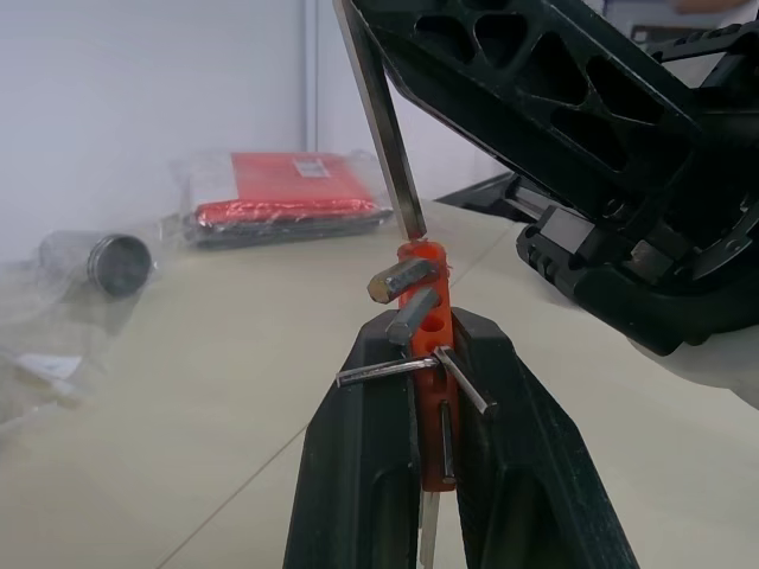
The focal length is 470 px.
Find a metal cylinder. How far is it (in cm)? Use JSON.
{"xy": [113, 262], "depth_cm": 41.2}
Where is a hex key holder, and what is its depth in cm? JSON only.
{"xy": [426, 311], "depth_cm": 7.9}
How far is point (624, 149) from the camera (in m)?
0.078
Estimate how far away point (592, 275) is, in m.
0.088
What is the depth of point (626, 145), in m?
0.078
